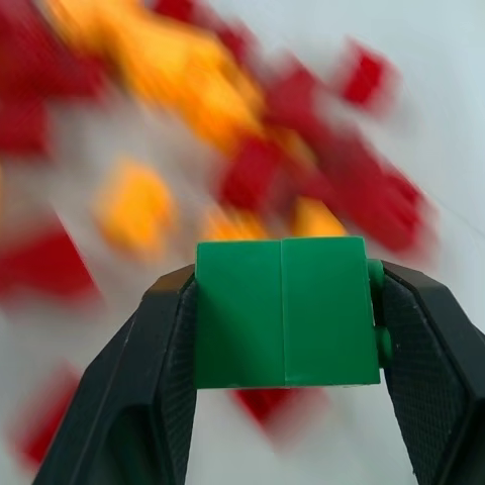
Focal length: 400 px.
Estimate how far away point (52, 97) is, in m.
0.198
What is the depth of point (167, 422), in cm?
6.2
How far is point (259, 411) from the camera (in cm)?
14.4
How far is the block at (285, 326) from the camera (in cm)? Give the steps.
Physical span ≈ 3.1 cm
Edges: (282, 241), (288, 386)
Span in pixels = sqrt((288 - 282)^2 + (386 - 241)^2) = 145 px
Depth = focal length * physical span / span in pixels = 400 * 3.1 / 145 = 8.6 cm
